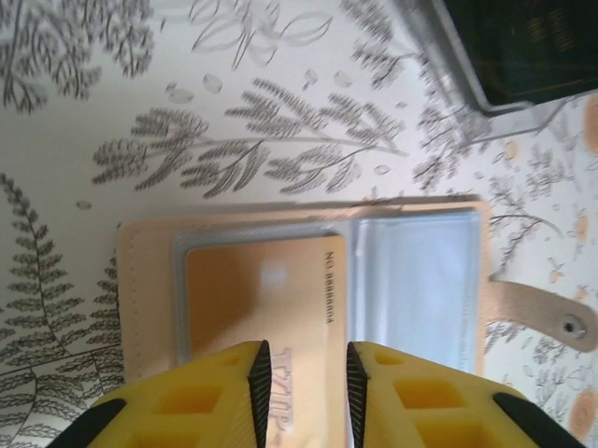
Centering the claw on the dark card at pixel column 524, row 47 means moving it 82 millimeters right and 73 millimeters up.
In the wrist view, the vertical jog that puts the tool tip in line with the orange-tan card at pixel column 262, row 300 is 3 millimeters up.
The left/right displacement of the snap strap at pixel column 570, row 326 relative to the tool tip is 115 millimeters right.
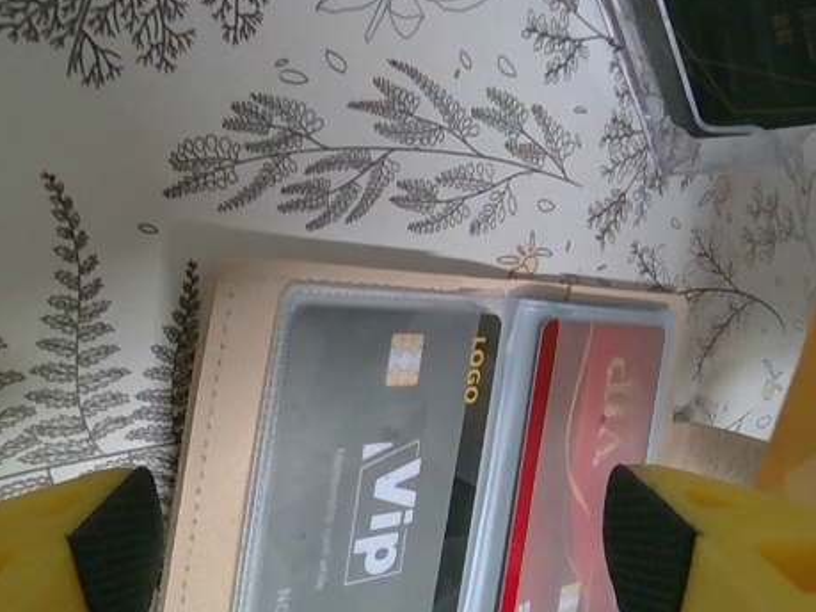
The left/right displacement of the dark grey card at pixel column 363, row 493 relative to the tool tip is 3 millimeters left.
